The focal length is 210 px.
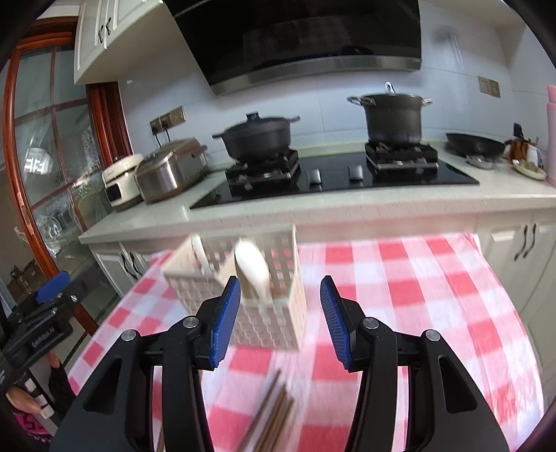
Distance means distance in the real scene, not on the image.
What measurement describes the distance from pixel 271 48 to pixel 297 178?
0.540m

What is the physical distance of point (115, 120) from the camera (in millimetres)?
941

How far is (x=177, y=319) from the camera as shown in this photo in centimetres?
33.8

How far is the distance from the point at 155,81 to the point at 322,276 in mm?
1294

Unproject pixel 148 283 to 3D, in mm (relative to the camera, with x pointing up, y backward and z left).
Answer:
(-136, -456, 329)

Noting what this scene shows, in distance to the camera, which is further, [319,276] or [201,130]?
[201,130]

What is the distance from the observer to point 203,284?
0.209 metres

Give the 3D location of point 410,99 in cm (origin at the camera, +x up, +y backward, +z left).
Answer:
(36.5, -43.3, -36.7)

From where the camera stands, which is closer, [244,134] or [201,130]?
[244,134]

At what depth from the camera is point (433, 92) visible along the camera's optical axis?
0.639 metres

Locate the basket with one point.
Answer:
[243, 296]

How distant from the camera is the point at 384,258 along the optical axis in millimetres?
375

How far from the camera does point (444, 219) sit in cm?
36.6

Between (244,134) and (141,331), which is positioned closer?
(141,331)

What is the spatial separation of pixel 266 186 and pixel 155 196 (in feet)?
1.588

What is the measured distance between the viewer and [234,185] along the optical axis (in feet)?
2.171

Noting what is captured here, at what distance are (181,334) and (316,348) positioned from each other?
0.764 ft

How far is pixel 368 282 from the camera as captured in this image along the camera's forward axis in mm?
332
